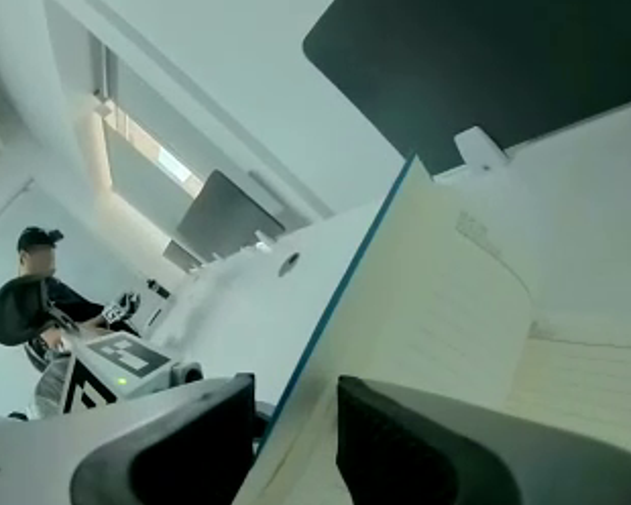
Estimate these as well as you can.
Question: What is the depth value of the spot at (188,290)?
Answer: around 62.1 inches

Question: Guess how far the spot at (153,139) is from the lens.
Answer: around 53.9 inches

Question: Which would the camera see as farther away: the spot at (64,245) or the spot at (33,68)?
Answer: the spot at (64,245)

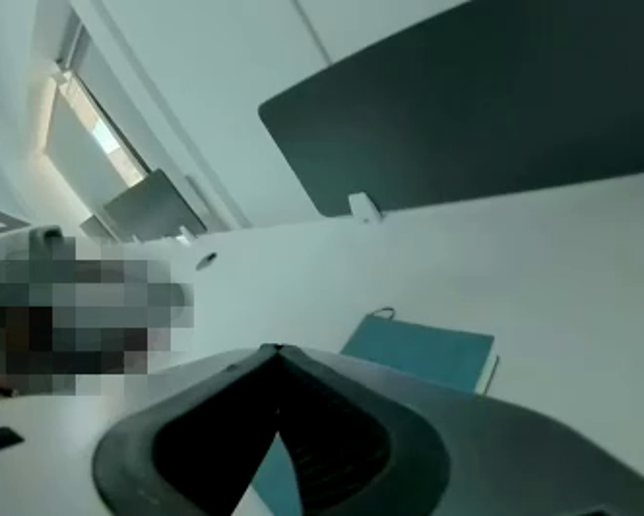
Question: What is the depth value of the spot at (408,202)?
Answer: around 17.6 inches

Question: Guess how far the spot at (505,255) is from the lens.
Answer: around 12.9 inches

Question: Which would the camera see as farther away: the spot at (231,255) or the spot at (383,107)?
Answer: the spot at (231,255)

